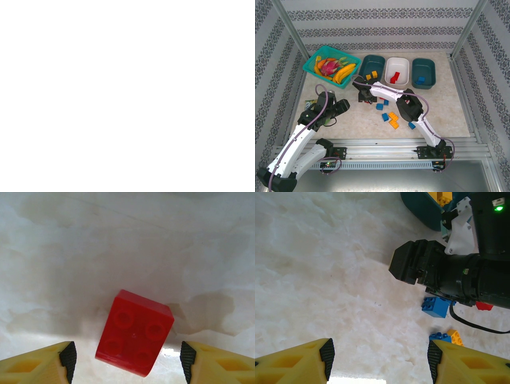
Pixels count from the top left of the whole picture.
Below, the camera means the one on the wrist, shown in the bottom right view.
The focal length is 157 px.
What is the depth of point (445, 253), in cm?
21.4
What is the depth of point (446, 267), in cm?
20.3
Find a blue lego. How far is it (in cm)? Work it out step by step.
Location: (436, 306)
Edge pixels: (423, 302), (447, 310)
Apparent size = √((447 - 423)² + (310 - 302)²) = 25 px
Actual size ≈ 5.0 cm
Depth = focal length × actual size / apparent size = 157 × 5.0 / 25 = 31.4 cm
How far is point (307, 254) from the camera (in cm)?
24.0
